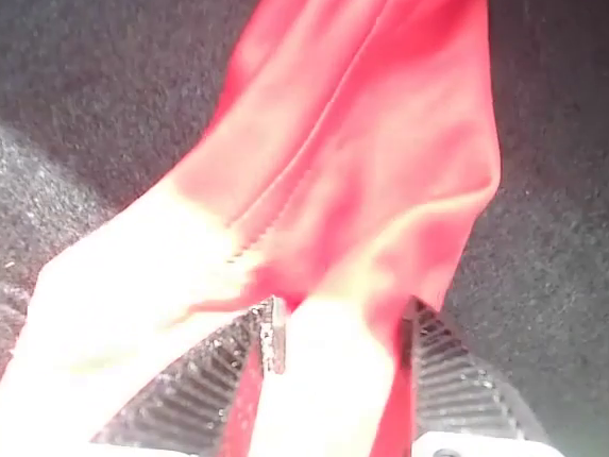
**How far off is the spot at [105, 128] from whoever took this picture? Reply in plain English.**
The range from the camera to the spot at [105, 128] is 16.8 cm.

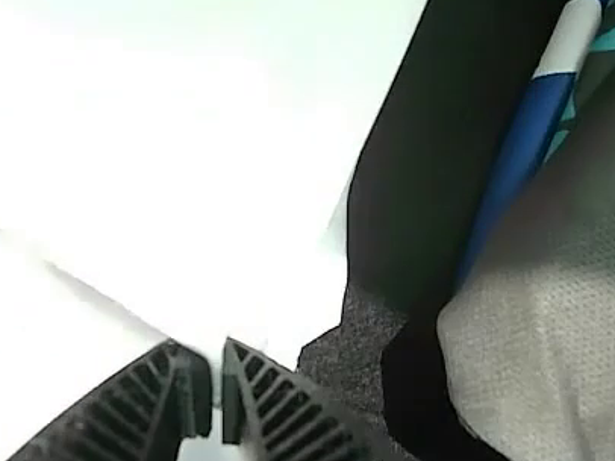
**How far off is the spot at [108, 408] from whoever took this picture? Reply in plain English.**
The range from the camera to the spot at [108, 408] is 10.6 cm.

